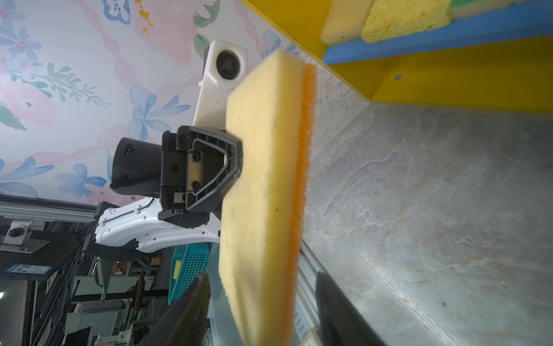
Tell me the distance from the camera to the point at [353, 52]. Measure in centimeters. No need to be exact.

The distance from the camera to the point at [353, 52] is 23 cm.

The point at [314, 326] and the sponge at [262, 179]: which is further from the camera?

Comparing the sponge at [262, 179] and the point at [314, 326], the more distant object is the point at [314, 326].

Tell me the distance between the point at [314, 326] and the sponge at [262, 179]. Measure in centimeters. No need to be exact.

The direct distance between the point at [314, 326] and the sponge at [262, 179] works out to 39 cm.

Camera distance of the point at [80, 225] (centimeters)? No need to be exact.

The point at [80, 225] lies at roughly 61 cm from the camera.

